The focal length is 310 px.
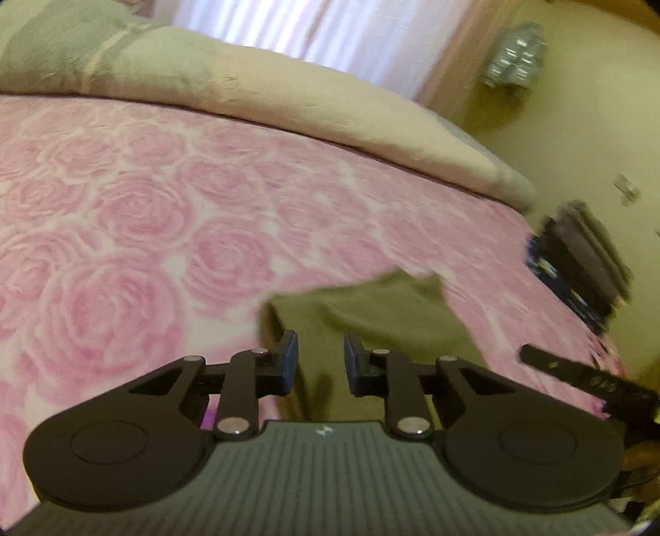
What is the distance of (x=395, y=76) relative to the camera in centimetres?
167.3

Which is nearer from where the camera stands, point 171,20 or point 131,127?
point 131,127

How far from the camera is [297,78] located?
0.620 meters

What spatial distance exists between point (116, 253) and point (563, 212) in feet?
3.126

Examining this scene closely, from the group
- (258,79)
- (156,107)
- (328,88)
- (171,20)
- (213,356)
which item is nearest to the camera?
(213,356)

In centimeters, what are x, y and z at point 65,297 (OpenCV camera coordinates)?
(-20.2, 2.7, 17.9)

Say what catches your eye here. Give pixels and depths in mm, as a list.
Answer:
- olive garment (371, 313): 238 mm
- plush pink rose blanket (165, 231): 280 mm

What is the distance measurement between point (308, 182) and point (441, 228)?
27.3 centimetres

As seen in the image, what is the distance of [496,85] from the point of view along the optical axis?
1.610 metres

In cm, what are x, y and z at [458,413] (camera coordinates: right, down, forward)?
(3.5, 3.8, 6.7)

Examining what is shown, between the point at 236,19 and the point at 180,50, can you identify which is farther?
the point at 236,19

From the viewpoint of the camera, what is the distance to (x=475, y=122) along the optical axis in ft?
6.347

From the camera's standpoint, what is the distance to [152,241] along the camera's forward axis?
26.3 centimetres

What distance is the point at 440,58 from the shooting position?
1.594m

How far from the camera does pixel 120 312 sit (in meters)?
0.197

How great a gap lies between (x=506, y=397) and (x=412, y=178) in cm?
72.6

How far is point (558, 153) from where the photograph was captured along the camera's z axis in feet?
4.812

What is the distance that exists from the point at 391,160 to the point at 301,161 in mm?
296
